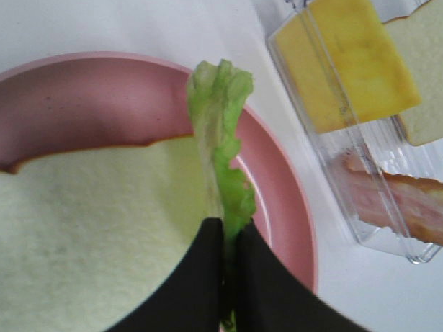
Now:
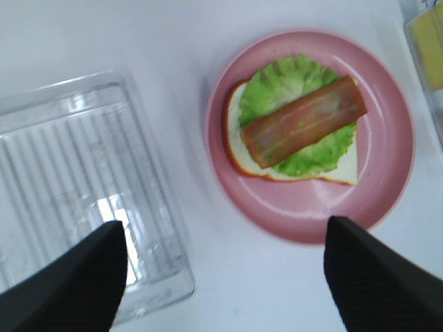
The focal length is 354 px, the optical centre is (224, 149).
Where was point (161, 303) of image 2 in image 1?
out of view
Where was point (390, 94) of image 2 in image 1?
[263, 152]
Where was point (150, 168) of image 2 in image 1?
out of view
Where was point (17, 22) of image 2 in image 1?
out of view
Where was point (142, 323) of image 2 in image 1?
out of view
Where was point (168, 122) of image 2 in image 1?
out of view
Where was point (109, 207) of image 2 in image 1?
out of view
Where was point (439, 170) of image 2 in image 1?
[343, 242]
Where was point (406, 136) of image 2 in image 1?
[297, 215]
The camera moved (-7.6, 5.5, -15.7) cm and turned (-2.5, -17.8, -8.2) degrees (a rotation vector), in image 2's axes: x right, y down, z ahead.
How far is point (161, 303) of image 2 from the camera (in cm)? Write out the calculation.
Same point in image 1: out of view, so can't triangulate
Depth: about 33.2 cm
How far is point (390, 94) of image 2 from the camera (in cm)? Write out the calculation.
Same point in image 1: (263, 152)
Lens distortion: small
With the camera's turn undone = (263, 152) rotated by (2.5, 17.8, 8.2) degrees = (382, 150)
Parallax in y = 150 - 94 = 56 px
Pixels from centre = 150 - 149 = 1 px
Depth = (focal length * move down - pixels from centre * move ahead) / parallax = (354 * 5.5 - 1 * (-15.7)) / 56 = (1947 - (-15.7)) / 56 = 1962.7 / 56 = 35.0 cm
